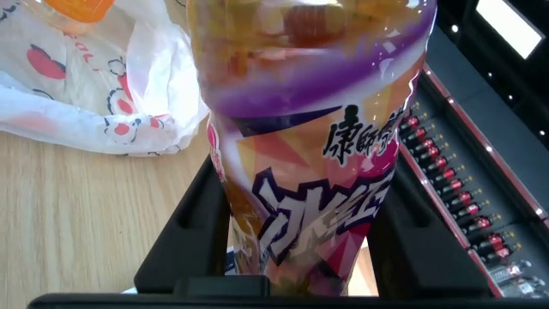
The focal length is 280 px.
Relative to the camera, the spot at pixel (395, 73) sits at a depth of 64 mm.
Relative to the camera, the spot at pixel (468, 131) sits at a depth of 1655 mm.
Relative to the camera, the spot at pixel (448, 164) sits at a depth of 1623 mm.
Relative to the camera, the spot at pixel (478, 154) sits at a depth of 1627 mm.
